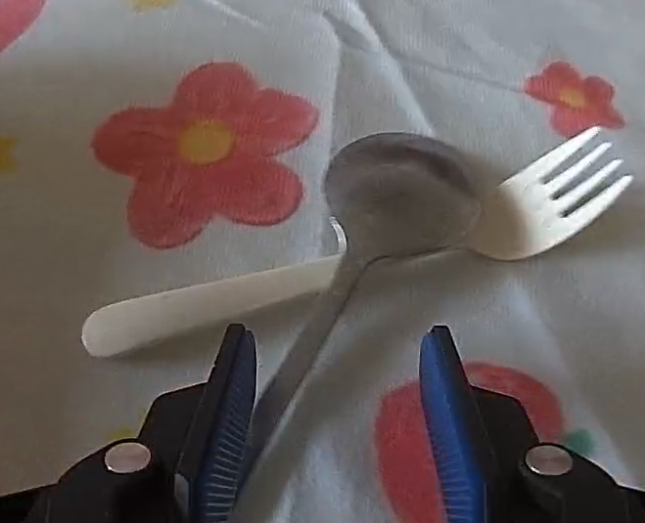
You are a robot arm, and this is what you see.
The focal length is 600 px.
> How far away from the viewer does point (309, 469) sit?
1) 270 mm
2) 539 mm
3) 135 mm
3
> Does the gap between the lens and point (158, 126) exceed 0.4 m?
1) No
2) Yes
1
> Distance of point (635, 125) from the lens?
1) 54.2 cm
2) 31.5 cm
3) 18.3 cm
3
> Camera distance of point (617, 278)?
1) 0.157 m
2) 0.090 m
1
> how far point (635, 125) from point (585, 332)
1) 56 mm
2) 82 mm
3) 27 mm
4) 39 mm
2
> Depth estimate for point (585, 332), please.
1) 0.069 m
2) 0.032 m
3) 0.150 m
3
